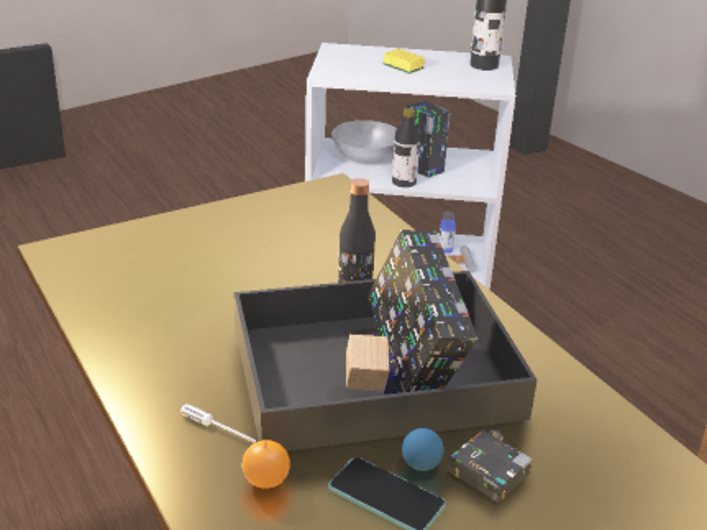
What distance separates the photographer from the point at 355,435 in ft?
4.425

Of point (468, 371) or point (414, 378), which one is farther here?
point (468, 371)

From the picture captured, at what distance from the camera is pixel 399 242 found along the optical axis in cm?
143.3

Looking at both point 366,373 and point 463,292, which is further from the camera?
point 463,292

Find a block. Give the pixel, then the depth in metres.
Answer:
(366,363), 1.357 metres

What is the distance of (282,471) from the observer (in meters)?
1.251

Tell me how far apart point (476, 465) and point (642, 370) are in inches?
66.32

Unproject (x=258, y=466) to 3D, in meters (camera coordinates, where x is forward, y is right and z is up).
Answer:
(1.239, -0.124, -0.262)

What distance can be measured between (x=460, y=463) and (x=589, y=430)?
229mm

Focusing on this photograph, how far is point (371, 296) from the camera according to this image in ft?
4.982

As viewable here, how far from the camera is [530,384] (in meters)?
1.375

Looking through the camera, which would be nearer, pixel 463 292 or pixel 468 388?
pixel 468 388

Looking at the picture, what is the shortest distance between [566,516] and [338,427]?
326 millimetres

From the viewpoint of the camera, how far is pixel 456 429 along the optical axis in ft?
4.552

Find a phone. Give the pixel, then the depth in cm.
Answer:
[387, 496], 125.8 cm

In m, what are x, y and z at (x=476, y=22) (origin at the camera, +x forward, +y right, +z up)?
(2.416, 0.313, 0.619)

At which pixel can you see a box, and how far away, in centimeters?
[420, 312], 135.8 centimeters

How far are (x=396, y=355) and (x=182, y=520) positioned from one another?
0.399m

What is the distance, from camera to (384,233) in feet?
6.124

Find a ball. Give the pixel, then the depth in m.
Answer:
(422, 448), 1.280 m

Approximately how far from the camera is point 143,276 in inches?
67.02
